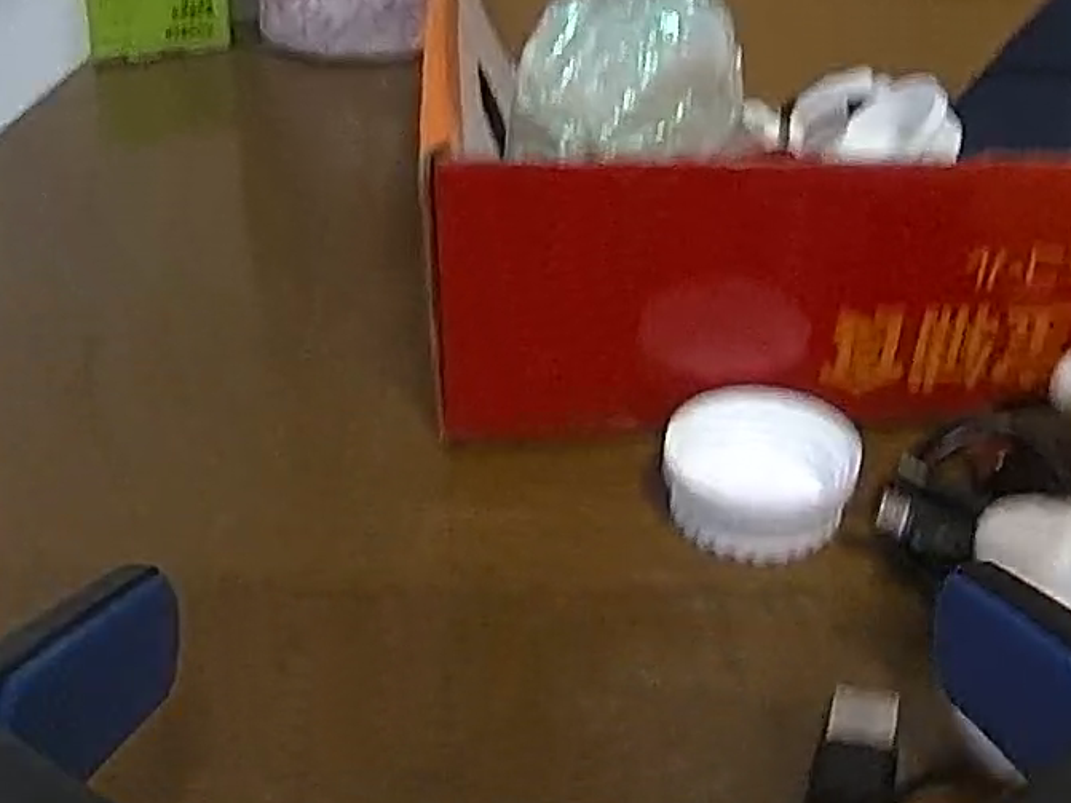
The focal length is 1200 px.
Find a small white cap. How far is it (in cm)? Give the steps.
Position in the image: (758, 462)
Endpoints: (662, 463), (852, 487)
Size in the image = √((852 - 662)² + (487 - 463)²) = 192 px
Actual size ≈ 4.0 cm
Distance from the camera = focal length × actual size / size in the image = 1200 × 4.0 / 192 = 25.0 cm
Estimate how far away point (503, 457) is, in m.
0.27
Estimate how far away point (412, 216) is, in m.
0.40
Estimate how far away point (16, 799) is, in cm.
7.0
